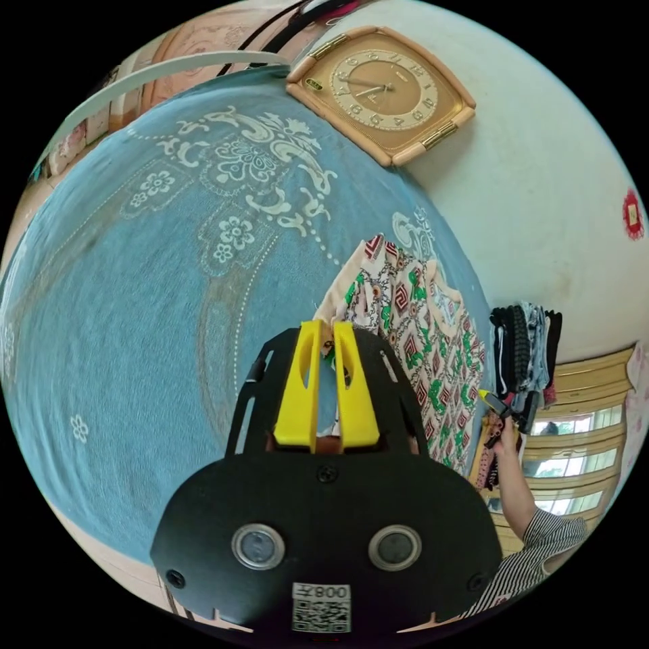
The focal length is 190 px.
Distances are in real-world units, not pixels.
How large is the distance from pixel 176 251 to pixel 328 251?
17.2cm

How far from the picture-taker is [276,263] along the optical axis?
187mm

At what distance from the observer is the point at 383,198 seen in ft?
1.085

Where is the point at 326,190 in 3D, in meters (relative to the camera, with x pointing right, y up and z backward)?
(-0.001, 0.209, -0.243)

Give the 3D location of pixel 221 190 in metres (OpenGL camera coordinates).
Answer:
(-0.118, 0.154, -0.156)

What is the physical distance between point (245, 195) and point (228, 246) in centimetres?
7.3

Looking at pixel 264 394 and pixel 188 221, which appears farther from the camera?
pixel 188 221

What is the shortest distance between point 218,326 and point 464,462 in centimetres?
75.0

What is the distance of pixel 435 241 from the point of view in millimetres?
447

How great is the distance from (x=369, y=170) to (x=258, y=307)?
1.299 feet

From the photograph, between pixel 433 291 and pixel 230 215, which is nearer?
pixel 230 215

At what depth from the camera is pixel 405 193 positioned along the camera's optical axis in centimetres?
39.8

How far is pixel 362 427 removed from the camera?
0.212 ft

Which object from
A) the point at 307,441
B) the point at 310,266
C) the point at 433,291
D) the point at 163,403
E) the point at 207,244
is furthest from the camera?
the point at 433,291

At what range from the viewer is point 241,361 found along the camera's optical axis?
0.155 m

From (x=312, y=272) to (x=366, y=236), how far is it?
131 mm

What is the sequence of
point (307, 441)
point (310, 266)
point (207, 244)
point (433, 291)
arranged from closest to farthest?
point (307, 441), point (207, 244), point (310, 266), point (433, 291)

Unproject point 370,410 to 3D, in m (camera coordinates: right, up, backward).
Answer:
(0.017, -0.032, -0.070)

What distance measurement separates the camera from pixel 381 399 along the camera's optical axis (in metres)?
0.074

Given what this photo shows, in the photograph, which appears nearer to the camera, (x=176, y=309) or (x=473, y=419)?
(x=176, y=309)

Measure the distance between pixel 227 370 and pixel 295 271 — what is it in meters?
0.121

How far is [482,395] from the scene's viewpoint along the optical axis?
552 mm

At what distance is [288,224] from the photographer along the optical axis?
200 millimetres
